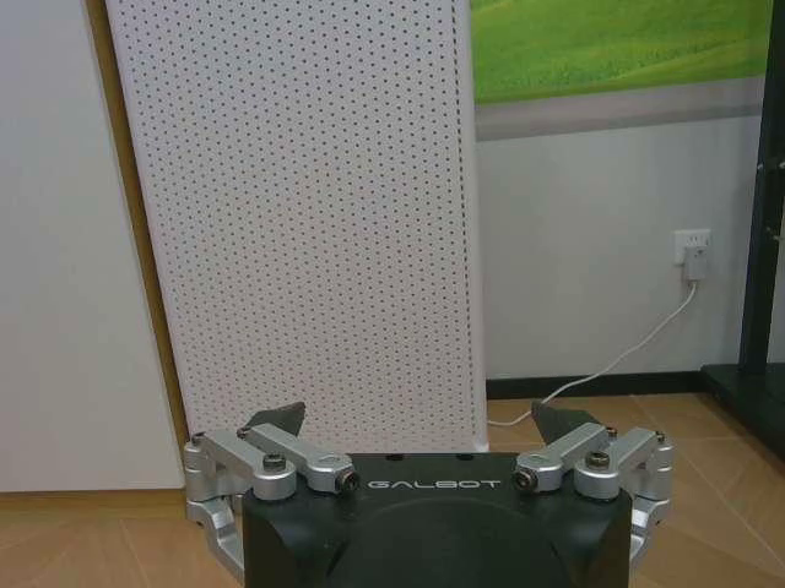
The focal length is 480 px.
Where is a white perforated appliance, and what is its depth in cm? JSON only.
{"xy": [308, 221], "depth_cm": 76.8}
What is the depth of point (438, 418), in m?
0.830
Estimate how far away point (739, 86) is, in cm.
109.1
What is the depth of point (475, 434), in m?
0.835
